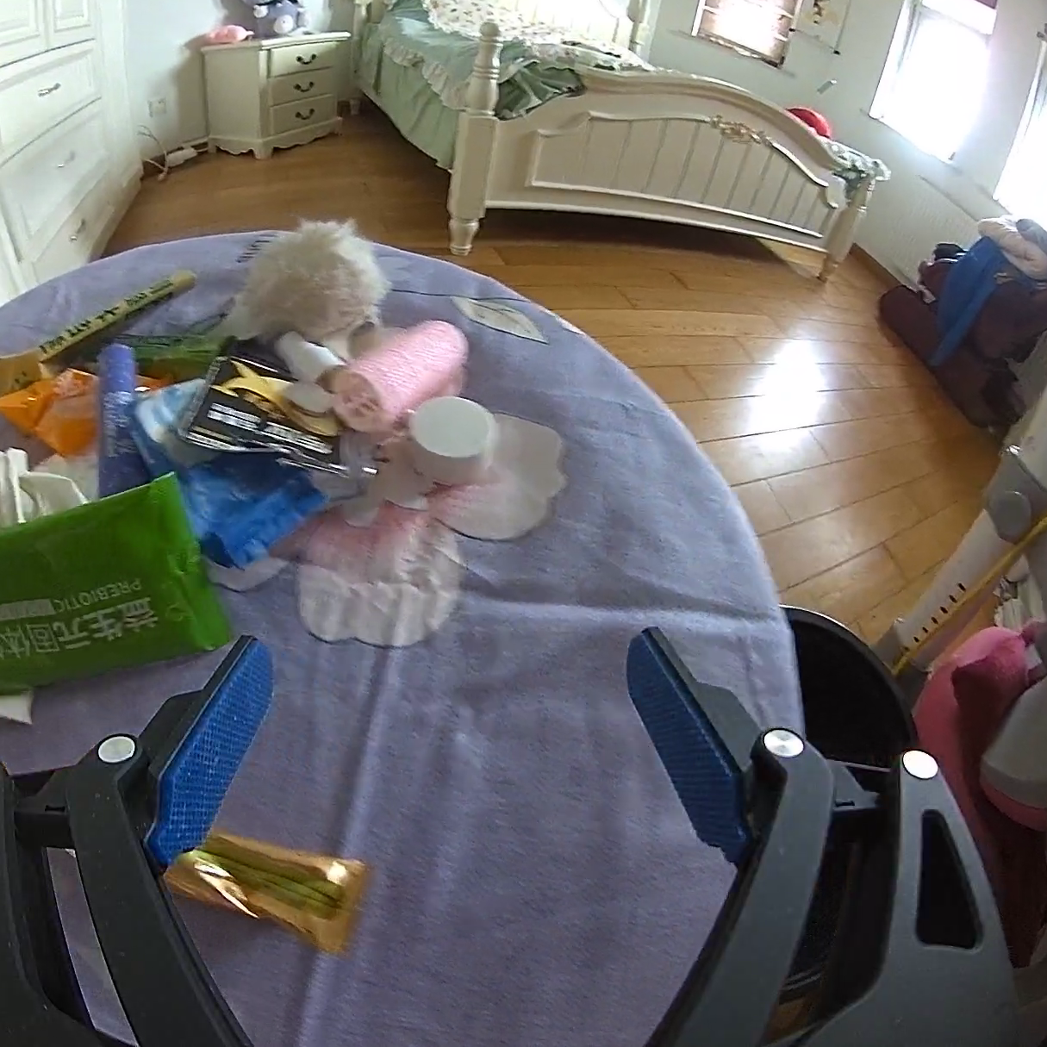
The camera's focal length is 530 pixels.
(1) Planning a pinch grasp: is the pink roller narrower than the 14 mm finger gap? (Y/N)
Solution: N
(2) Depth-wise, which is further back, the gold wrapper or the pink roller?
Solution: the pink roller
